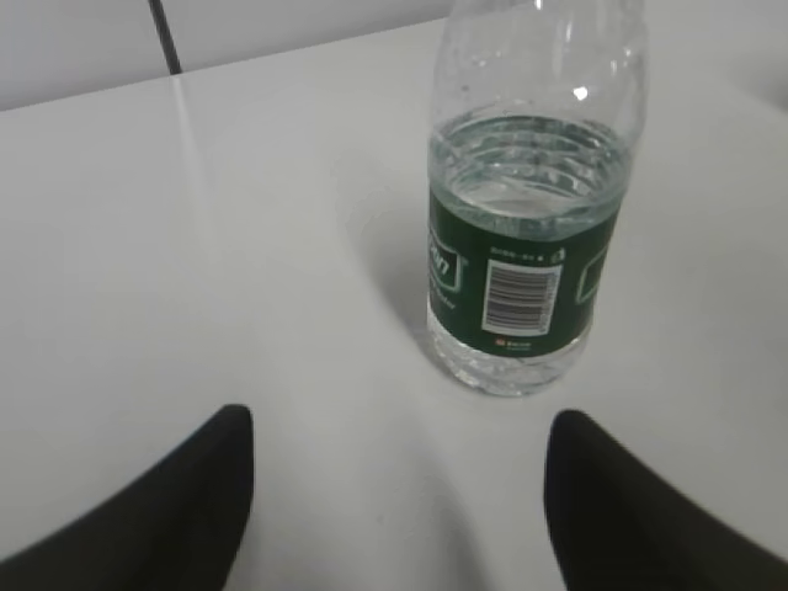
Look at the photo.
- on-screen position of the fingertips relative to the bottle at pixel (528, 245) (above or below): Below.
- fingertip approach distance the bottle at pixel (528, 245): 5.7 centimeters.
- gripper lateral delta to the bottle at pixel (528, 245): 3.4 centimeters to the right.
